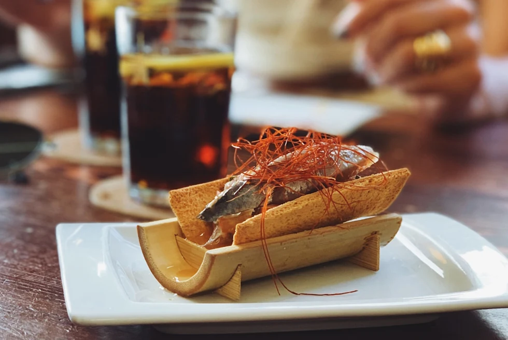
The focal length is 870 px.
would the dark soda drink near x=175, y=119 be more than 0.048 metres across
Write 1 for yes and 0 for no.
Answer:
1
Judging from the image, how far is the dark soda drink near x=175, y=119 from the bamboo serving stand near x=251, y=259 (m)? Roughly is fine.
Answer:
Looks like 0.18 metres.
Which one is closer to the lens, the bamboo serving stand near x=251, y=259 or the lemon slice in drink near x=173, y=63, in this image?
Answer:
Looks like the bamboo serving stand.
What is the true length of the dark soda drink near x=175, y=119, not its size in pixels (m)? Roughly is fine.
Answer:
Somewhere around 0.10 metres.
distance camera the dark soda drink near x=175, y=119
Use m. Roughly is fine.
Answer:
Around 0.55 metres.
